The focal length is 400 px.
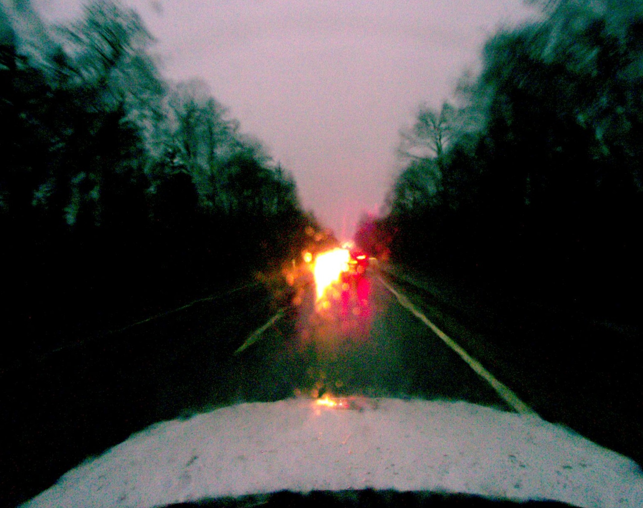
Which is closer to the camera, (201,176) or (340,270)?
(340,270)

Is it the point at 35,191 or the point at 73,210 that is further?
the point at 73,210

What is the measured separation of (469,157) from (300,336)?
21889mm

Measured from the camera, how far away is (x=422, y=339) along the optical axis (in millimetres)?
6632

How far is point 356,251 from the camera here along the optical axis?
24055mm

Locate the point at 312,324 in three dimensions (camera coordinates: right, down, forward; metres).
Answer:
(-0.15, 1.43, 8.25)

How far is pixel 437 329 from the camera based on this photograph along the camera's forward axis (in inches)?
292

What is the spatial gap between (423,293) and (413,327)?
646 centimetres

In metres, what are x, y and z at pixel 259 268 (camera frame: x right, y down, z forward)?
(-6.90, 1.66, 46.16)

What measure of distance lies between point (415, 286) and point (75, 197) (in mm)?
15291

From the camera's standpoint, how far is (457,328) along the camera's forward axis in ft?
25.4

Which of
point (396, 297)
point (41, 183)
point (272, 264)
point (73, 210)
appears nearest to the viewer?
point (396, 297)

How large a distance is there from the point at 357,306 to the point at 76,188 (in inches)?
600

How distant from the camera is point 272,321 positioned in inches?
346

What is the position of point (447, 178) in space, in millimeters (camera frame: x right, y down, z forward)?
(10960, -6430, 34012)

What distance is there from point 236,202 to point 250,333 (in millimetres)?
41981

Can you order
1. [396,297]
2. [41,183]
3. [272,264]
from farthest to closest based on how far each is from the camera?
1. [272,264]
2. [41,183]
3. [396,297]

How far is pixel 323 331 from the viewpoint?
7.58 m

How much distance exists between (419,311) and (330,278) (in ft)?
48.4

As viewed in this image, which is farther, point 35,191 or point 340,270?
point 340,270

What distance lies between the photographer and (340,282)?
24.3m

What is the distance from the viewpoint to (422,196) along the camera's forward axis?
186 ft

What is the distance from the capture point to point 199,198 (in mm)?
39585
